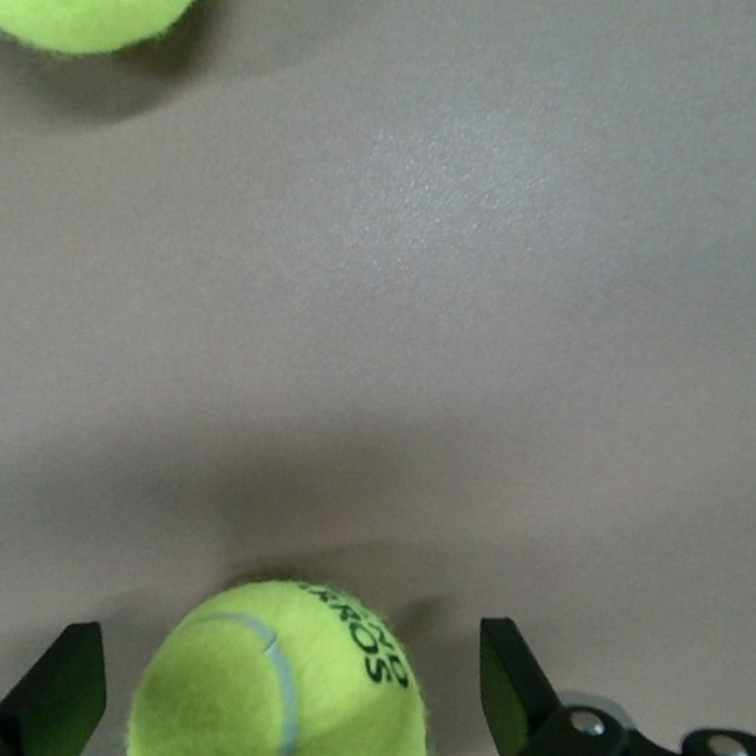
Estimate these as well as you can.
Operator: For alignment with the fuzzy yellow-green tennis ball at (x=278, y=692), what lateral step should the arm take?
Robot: The TCP must translate sideways to align with the fuzzy yellow-green tennis ball at (x=278, y=692), by 0.1 cm to the left.
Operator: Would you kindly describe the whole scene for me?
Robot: Two fuzzy yellow-green tennis balls rest on a plain greyish surface, one cut off at the top left and the other near the bottom with black lettering and a pale seam. The dark fingers of a gripper are visible on either side of the lower ball. Soft shadows and a faint patch of reflected light show on the surface.
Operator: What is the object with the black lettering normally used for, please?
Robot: Playing tennis
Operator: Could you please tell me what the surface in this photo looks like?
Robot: A plain, smooth greyish-beige surface
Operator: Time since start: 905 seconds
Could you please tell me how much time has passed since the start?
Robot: 905 seconds have passed since the start.
